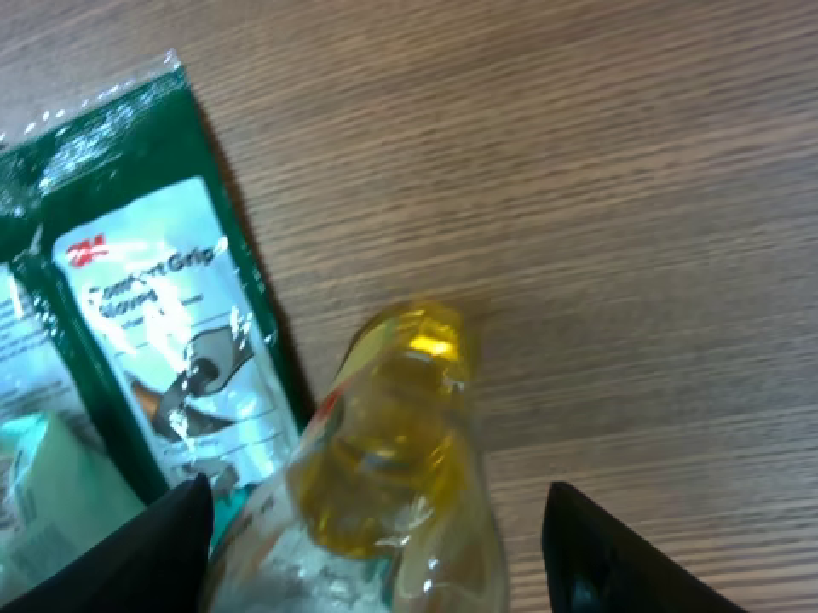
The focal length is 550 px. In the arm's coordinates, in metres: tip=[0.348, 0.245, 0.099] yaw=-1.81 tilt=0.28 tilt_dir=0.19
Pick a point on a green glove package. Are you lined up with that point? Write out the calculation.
Green glove package: pixel (137, 315)
Going straight down, the gripper lands at: (413, 351)
Offset right in the image ≈ -0.098 m
Offset up in the image ≈ 0.013 m
Image right, in the arm's axes = (cos(yaw), sin(yaw)) = (cos(-1.81), sin(-1.81)) = (-0.237, -0.972)
Image up, in the arm's axes = (-sin(yaw), cos(yaw)) = (0.972, -0.237)
Move = offset right × image right + offset up × image up = -0.098 × (-0.237, -0.972) + 0.013 × (0.972, -0.237) = (0.036, 0.092) m
New position = tip + move = (0.348, 0.245) + (0.036, 0.092) = (0.384, 0.337) m
Length of the move = √(0.036² + 0.092²) = 0.099 m
Lined up (within 0.02 m)? 0.099 ≥ 0.02, so no
